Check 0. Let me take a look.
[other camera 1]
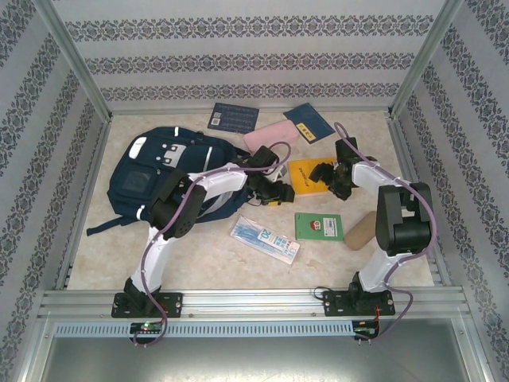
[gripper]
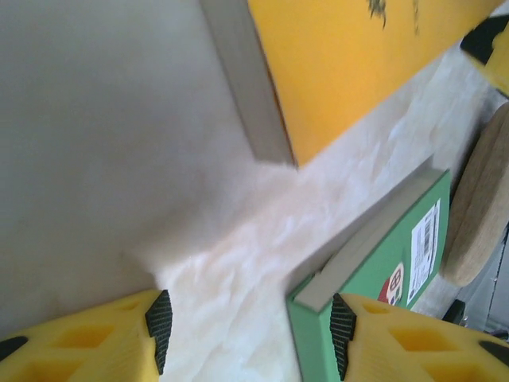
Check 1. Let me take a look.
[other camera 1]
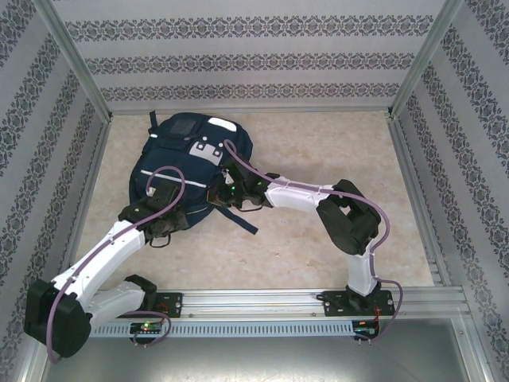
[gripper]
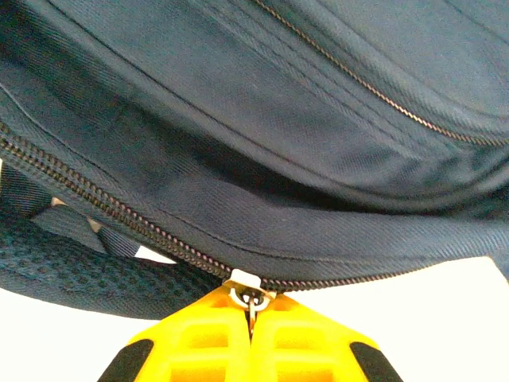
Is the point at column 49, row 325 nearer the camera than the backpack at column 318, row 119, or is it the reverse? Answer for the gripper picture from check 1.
The closer one is the backpack at column 318, row 119.
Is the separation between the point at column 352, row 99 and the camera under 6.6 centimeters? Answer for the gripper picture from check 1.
No.
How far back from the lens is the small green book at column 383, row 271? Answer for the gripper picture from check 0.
It's about 16.4 centimeters away.
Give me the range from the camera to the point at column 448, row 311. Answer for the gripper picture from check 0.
Around 37.1 centimeters.
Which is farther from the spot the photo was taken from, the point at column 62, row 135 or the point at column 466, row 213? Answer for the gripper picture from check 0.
It's the point at column 466, row 213.
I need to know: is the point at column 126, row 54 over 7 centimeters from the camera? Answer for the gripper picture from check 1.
Yes.
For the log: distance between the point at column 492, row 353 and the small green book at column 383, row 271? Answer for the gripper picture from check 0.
roughly 10.7 centimeters
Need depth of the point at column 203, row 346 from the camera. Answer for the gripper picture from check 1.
Estimated at 7.4 centimeters.
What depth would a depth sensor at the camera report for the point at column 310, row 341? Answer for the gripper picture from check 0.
The point at column 310, row 341 sits about 14.4 centimeters away.
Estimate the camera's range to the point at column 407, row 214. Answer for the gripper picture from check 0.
Around 17.3 centimeters.
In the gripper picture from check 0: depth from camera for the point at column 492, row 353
It's 6.1 centimeters away.
